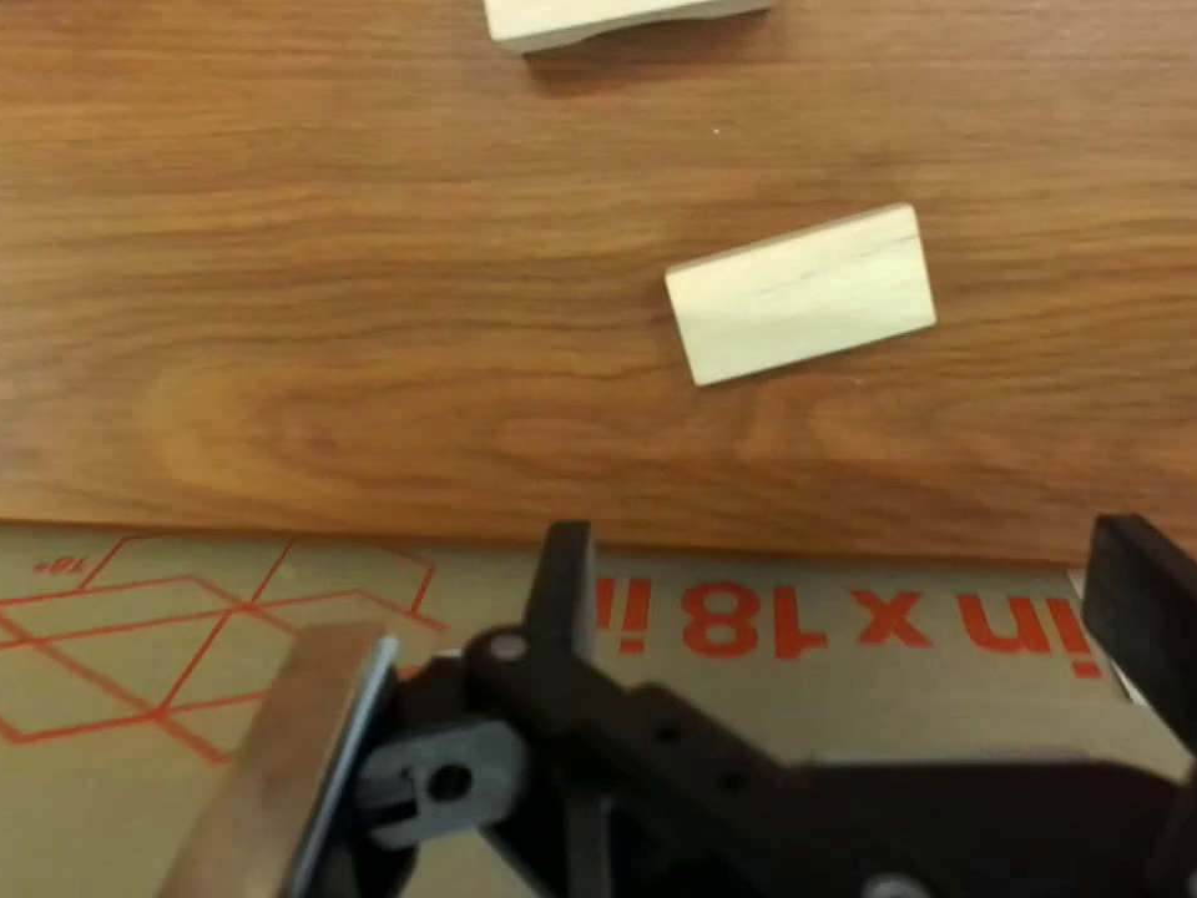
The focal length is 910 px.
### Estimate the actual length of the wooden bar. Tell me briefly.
Somewhere around 0.063 meters.

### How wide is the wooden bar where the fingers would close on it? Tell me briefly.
Just about 0.031 meters.

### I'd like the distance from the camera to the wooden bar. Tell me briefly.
0.230 meters from the camera.

